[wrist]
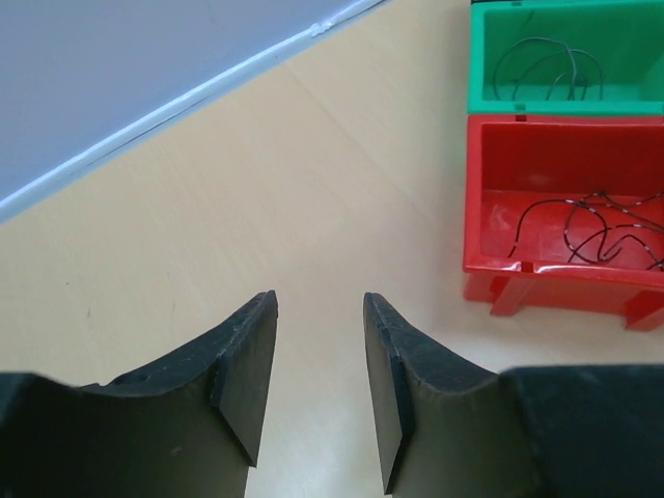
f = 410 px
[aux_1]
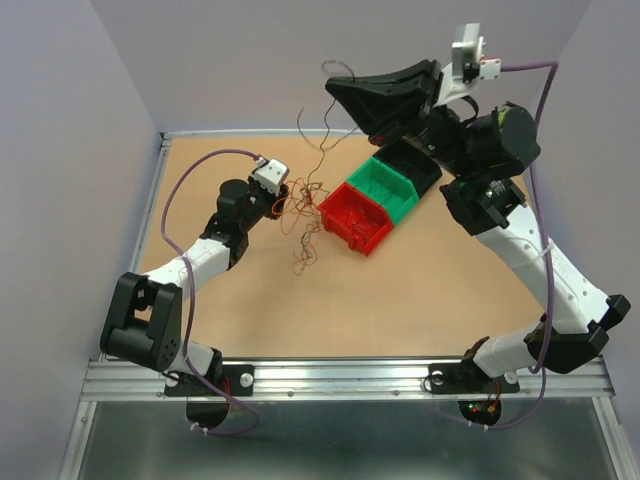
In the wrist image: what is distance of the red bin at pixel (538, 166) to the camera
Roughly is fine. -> 303 mm
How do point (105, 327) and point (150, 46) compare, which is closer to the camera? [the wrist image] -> point (105, 327)
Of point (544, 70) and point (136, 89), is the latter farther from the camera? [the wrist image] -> yes
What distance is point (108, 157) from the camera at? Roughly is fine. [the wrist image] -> 449 mm
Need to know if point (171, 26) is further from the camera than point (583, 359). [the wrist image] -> yes
